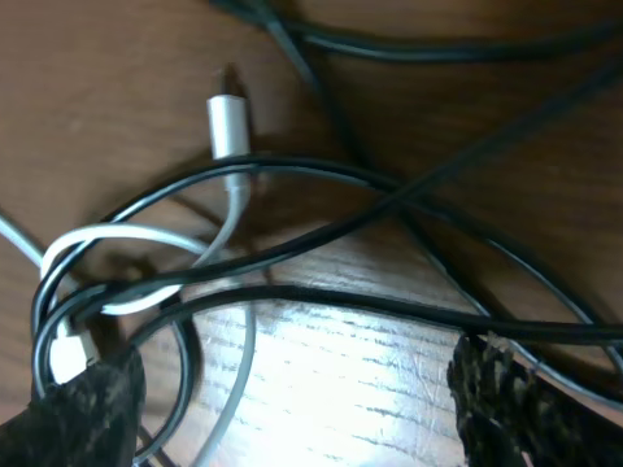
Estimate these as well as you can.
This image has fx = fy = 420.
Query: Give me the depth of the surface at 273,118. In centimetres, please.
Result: 11.9
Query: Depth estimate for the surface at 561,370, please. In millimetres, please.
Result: 119
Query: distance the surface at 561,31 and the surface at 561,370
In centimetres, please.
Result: 8.8
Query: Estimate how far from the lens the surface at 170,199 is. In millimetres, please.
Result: 129
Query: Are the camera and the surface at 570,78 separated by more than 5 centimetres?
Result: yes
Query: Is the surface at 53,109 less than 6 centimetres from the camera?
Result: no
